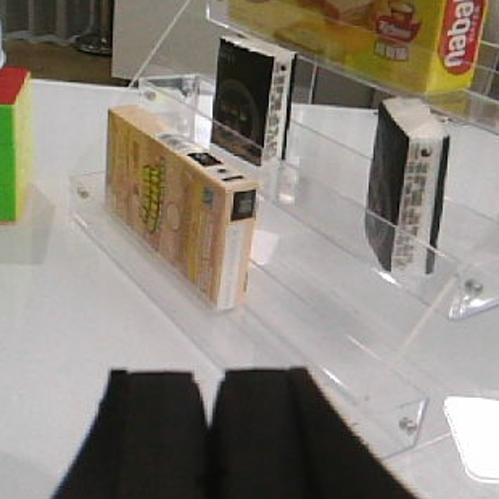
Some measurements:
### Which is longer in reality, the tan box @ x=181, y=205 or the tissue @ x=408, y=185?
The tan box.

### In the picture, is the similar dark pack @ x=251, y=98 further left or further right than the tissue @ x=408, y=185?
Left.

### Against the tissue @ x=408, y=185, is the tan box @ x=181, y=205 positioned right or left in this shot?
Left.

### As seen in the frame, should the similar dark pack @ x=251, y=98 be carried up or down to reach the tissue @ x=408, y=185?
Down.

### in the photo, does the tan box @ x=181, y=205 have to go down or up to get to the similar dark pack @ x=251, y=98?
Up.

